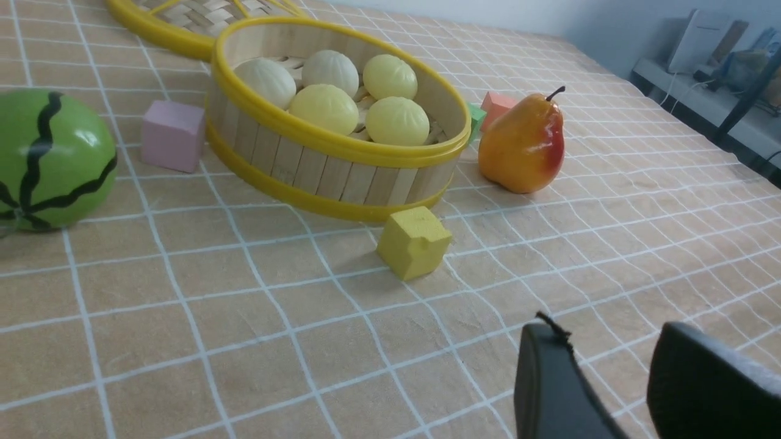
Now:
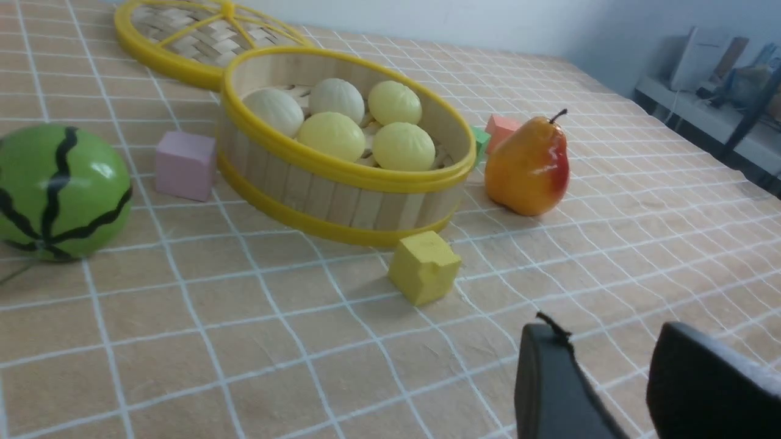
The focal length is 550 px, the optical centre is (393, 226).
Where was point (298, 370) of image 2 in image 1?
[281, 343]
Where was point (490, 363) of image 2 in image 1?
[476, 337]
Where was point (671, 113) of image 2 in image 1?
[667, 95]
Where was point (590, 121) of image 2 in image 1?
[586, 100]
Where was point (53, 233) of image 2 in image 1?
[33, 201]
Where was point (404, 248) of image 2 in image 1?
[395, 223]
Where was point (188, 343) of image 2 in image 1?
[172, 314]
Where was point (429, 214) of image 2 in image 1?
[421, 189]
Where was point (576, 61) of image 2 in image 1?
[575, 41]
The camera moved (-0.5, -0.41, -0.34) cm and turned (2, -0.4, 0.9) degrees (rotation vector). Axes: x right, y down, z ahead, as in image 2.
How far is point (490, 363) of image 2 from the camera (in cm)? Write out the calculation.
In image 1: (476, 337)
Lens distortion: small
Without the rotation = (476, 337) rotated by (-2, 0.4, -0.9) degrees = (482, 356)
Shift in x = 482 − 490 = -8 px, too small to triangulate
Depth by eye ≈ 36.6 cm
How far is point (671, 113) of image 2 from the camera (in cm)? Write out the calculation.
In image 1: (667, 95)
Lens distortion: small
Without the rotation = (667, 95) rotated by (-2, 0.4, -0.9) degrees = (668, 110)
Shift in x = 668 − 671 = -3 px, too small to triangulate
Depth by eye ≈ 136.6 cm
